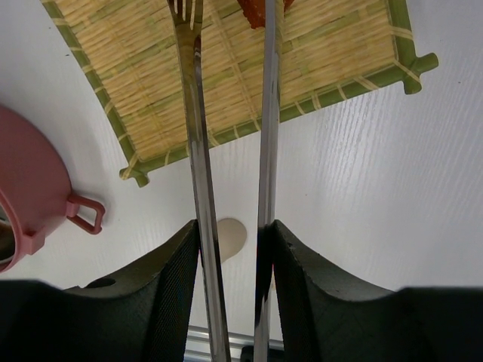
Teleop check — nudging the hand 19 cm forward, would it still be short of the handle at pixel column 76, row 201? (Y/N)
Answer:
N
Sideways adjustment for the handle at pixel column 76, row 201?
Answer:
left 151 mm
